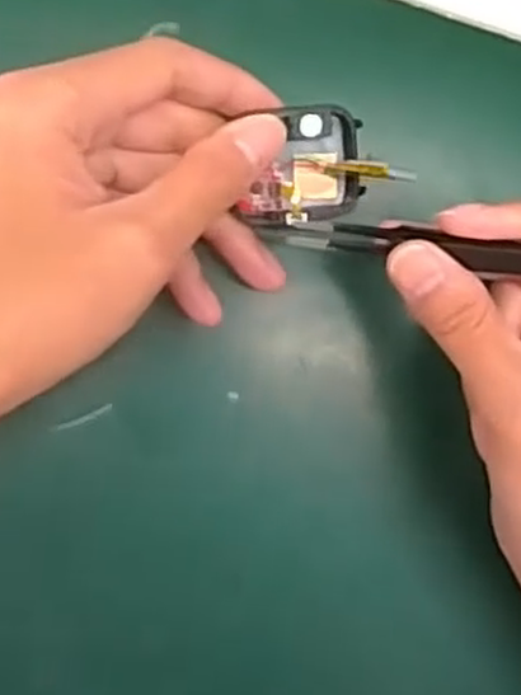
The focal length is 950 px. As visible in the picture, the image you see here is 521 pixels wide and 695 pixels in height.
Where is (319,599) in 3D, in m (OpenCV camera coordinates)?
(0.023, 0.094, 0.365)

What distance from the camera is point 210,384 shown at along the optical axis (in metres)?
0.36

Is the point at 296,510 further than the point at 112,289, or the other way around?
the point at 296,510

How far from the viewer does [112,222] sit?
272mm

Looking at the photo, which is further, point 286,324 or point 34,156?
point 286,324

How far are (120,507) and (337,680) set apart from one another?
4.08 inches

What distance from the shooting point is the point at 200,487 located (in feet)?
1.19

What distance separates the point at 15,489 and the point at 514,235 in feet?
0.63

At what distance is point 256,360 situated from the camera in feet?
1.20

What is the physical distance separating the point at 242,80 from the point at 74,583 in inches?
7.29

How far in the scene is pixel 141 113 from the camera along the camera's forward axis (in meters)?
0.30

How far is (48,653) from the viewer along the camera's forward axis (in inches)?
13.65

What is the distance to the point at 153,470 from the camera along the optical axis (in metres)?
0.36

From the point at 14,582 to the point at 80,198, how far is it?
14.7 cm

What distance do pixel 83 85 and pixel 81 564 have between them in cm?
17.2

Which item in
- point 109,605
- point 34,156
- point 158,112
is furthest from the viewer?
point 109,605

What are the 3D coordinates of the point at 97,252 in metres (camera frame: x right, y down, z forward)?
(-0.046, -0.027, 0.270)

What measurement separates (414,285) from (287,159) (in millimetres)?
65

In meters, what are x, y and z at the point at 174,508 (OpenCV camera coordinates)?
(-0.031, 0.059, 0.361)

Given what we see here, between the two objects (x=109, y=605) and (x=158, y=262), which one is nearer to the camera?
(x=158, y=262)

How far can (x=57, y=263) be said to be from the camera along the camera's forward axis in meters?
0.27

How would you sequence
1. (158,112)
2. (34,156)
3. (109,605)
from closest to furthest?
(34,156) < (158,112) < (109,605)

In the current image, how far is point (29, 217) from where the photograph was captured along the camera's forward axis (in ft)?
0.87
